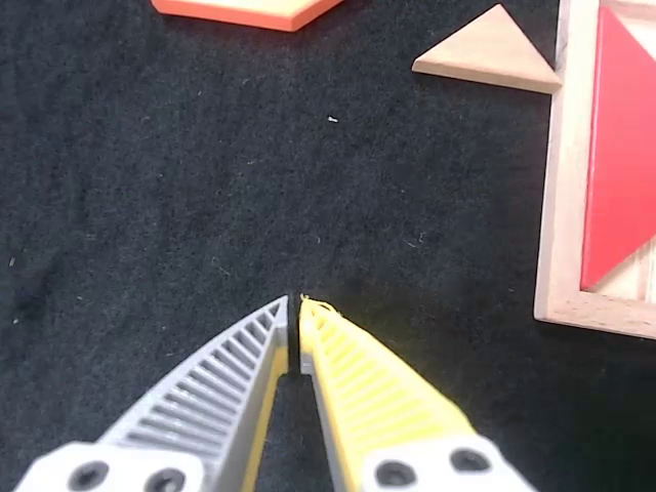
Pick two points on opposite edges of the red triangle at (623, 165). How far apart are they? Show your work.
True size ≈ 7.8 cm
Opposite edges: (617, 265), (633, 37)
Size in pixels = sqrt((633 - 617)^2 + (265 - 37)^2) = 229 px
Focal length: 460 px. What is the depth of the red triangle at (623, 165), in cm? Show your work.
Depth = focal length * true size / size in pixels = 460 * 7.8 / 229 = 15.7 cm
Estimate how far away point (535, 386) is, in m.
0.145
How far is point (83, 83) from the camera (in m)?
0.164
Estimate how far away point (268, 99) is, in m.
0.161
